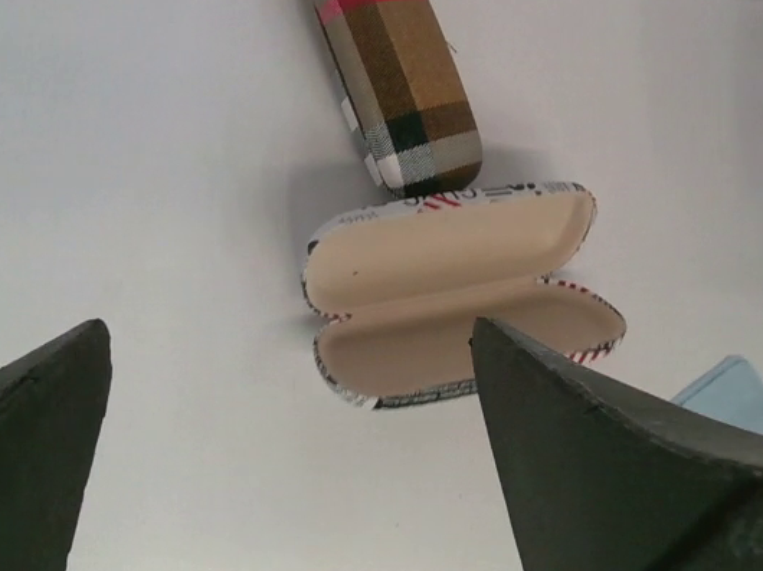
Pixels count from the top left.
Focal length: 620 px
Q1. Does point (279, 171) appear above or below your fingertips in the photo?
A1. above

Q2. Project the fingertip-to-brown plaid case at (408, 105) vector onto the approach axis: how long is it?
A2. 17 centimetres

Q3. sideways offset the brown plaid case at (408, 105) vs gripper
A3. right 6 centimetres

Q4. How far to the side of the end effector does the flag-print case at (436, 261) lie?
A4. right 7 centimetres

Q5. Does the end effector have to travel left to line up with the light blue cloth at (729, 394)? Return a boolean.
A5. false

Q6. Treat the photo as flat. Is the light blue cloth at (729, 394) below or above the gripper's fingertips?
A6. below

